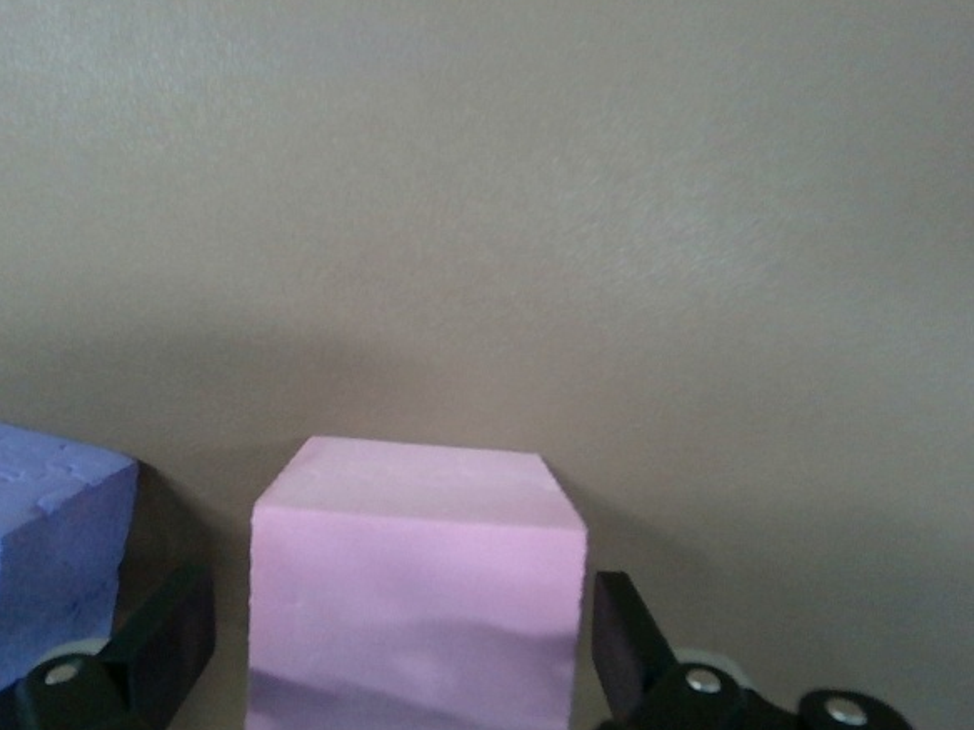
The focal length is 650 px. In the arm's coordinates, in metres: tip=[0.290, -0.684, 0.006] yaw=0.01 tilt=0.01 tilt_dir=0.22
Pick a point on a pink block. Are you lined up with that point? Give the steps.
Pink block: pixel (416, 569)
Spot straight below the gripper: (404, 603)
Gap right in the image ~ 0.005 m
Gap up in the image ~ 0.028 m
Image right, in the arm's axes = (cos(yaw), sin(yaw)) = (cos(0.01), sin(0.01)) = (1.000, 0.010)
Image up, in the arm's axes = (-sin(yaw), cos(yaw)) = (-0.010, 1.000)
Move = gap right * image right + gap up * image up = 0.005 * (1.000, 0.010) + 0.028 * (-0.010, 1.000) = (0.005, 0.028) m
Target = tip + move = (0.290, -0.684) + (0.005, 0.028) = (0.295, -0.656) m
Distance to move = sqrt(0.005**2 + 0.028**2) = 0.028 m
Lined up (within 0.02 m)? 0.028 >= 0.02, so no
